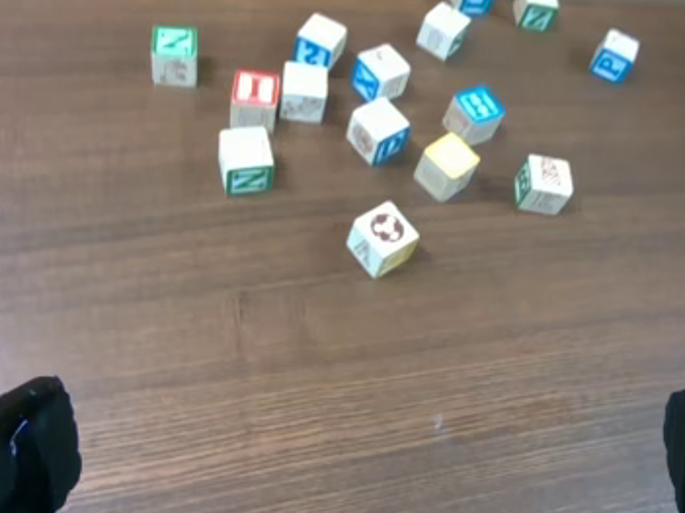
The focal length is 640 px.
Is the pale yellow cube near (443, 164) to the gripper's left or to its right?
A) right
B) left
A) right
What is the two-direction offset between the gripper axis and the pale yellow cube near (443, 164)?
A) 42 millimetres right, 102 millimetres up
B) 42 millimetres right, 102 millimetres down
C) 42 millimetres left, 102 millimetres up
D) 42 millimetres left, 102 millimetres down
B) 42 millimetres right, 102 millimetres down
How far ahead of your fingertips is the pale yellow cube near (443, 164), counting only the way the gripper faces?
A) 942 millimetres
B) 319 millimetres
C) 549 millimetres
B) 319 millimetres
